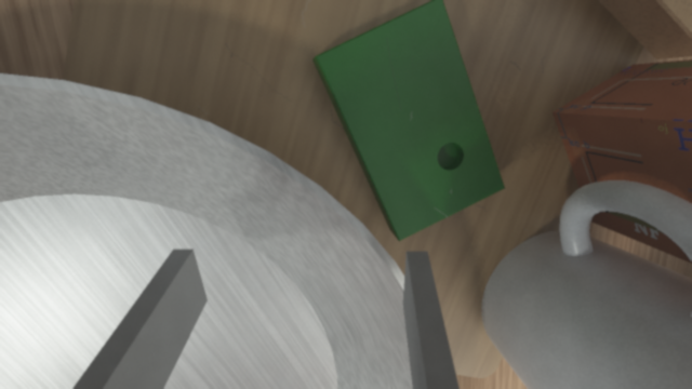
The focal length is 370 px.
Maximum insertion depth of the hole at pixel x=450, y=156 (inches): 0.2 in
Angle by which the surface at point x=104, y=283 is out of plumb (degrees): 90 deg
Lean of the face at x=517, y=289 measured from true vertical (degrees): 2 deg
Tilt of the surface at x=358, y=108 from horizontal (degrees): 0 deg
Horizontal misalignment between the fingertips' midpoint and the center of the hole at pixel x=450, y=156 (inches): 2.5 in
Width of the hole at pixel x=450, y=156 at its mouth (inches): 0.4 in
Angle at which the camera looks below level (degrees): 72 deg
